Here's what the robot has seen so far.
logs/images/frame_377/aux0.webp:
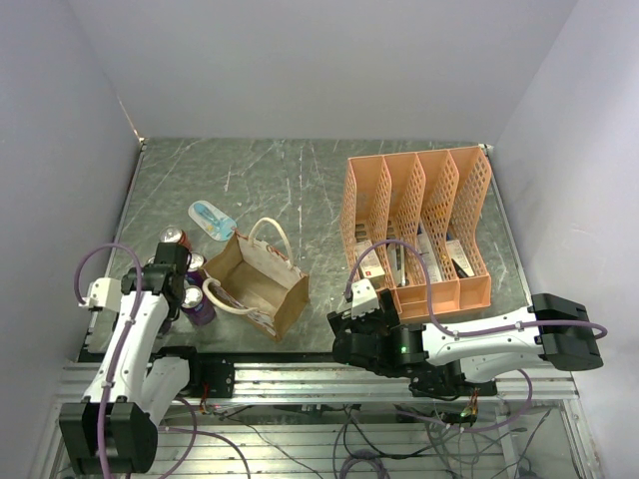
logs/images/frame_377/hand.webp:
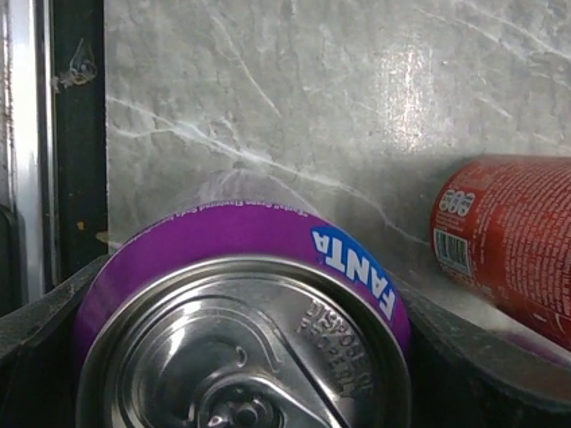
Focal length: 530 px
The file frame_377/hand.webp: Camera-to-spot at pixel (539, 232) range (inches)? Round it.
7
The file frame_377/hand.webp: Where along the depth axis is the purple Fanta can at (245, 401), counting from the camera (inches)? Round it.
3
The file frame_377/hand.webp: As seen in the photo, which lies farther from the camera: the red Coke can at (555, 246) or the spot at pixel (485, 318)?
spot at pixel (485, 318)
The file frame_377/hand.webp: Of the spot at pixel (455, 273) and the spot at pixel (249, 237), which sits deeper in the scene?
spot at pixel (455, 273)
